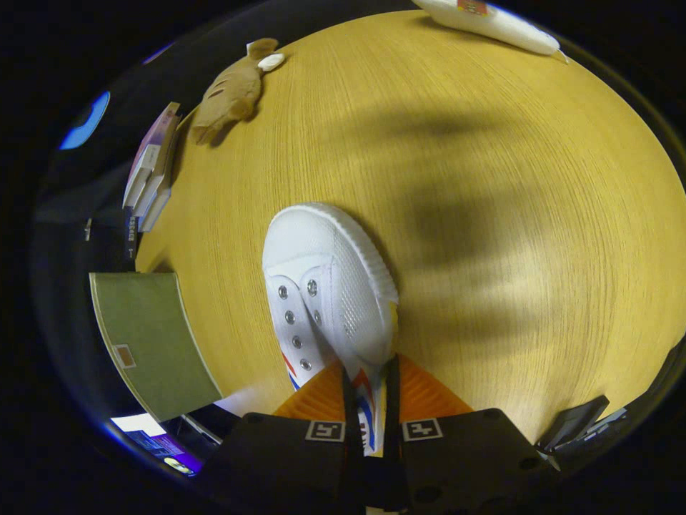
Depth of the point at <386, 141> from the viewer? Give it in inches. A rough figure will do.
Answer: 6 inches
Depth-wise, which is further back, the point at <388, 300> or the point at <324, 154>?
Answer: the point at <324, 154>
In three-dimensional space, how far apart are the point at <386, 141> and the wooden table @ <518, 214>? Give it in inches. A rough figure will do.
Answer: 4 inches
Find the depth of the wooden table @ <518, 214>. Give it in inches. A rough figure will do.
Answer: 4 inches
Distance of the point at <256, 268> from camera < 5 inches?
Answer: no
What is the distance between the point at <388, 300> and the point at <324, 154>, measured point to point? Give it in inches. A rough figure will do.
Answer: 6 inches
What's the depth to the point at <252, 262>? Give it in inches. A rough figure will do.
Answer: 9 inches
